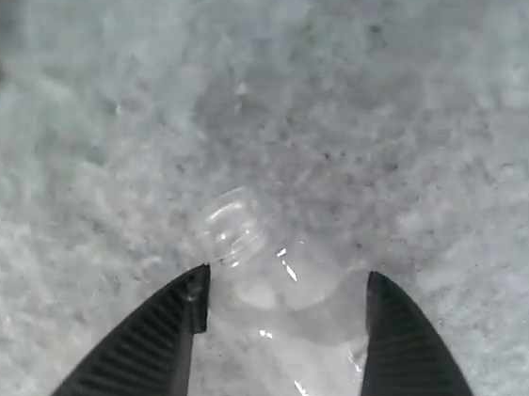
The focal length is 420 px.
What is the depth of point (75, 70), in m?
0.12
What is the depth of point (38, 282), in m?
0.14
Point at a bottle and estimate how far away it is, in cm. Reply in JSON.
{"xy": [287, 307], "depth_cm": 14.8}
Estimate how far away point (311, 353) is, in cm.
15.4
